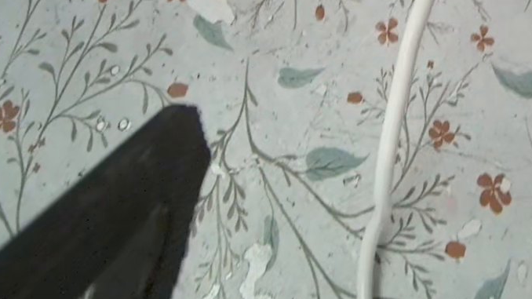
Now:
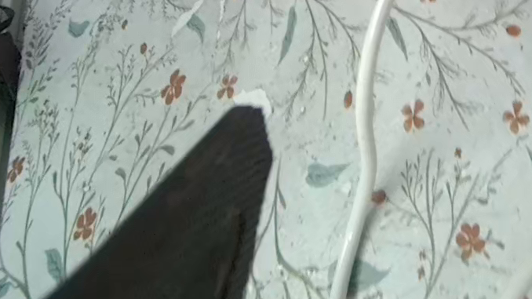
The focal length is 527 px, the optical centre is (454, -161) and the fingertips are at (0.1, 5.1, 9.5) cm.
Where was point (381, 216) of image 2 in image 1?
[358, 114]
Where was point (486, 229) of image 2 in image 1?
[456, 125]
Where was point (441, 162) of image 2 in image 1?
[415, 72]
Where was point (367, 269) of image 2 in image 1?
[346, 156]
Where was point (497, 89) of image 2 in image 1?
[465, 15]
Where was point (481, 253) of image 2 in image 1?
[451, 143]
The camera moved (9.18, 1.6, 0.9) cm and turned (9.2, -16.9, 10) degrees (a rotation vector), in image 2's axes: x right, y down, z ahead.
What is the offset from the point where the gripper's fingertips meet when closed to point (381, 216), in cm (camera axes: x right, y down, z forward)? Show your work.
Match in image 1: (358, 114)
Lens distortion: small
With the camera's turn undone = (358, 114) rotated by (-9.2, 16.9, -10) degrees = (575, 234)
Disparity in x = 575 - 381 = 194 px
Pixels from centre = 575 - 454 = 121 px
Depth = (focal length × move right - pixels from centre × move ahead) / disparity = (527 × 9.18 - 121 × 0.9) / 194 = (4837.86 - 108.9) / 194 = 4728.96 / 194 = 24.4 cm
Right of the camera ≈ -3.4 cm
Down from the camera ≈ 16.3 cm
From the fingertips = (right, down, depth) - fingertips = (-3.4, 16.3, 24.4) - (0.1, 5.1, 9.5) = (-3.5, 11.2, 14.9) cm
Between the fingers? no
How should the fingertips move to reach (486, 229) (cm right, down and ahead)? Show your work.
Match in image 1: (456, 125)
Lens distortion: small
With the camera's turn undone = (456, 125) rotated by (-9.2, 16.9, -10) degrees = (694, 250)
Disparity in x = 694 - 486 = 208 px
Pixels from centre = 694 - 454 = 240 px
Depth = (focal length × move right - pixels from centre × move ahead) / disparity = (527 × 9.18 - 240 × 0.9) / 208 = (4837.86 - 216) / 208 = 4621.86 / 208 = 22.2 cm
Right of the camera ≈ 1.4 cm
Down from the camera ≈ 15.3 cm
From the fingertips = (right, down, depth) - fingertips = (1.4, 15.3, 22.2) - (0.1, 5.1, 9.5) = (1.3, 10.2, 12.7) cm
Between the fingers? no
